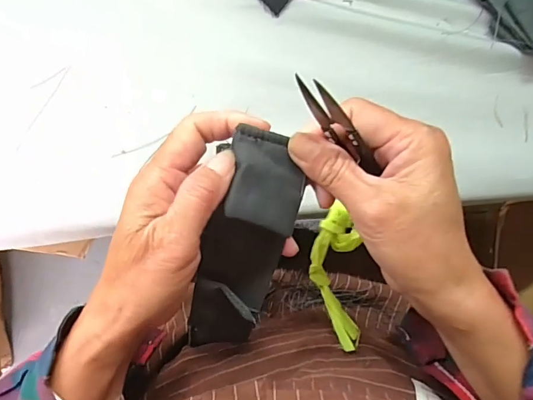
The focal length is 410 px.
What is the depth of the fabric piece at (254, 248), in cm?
24.9
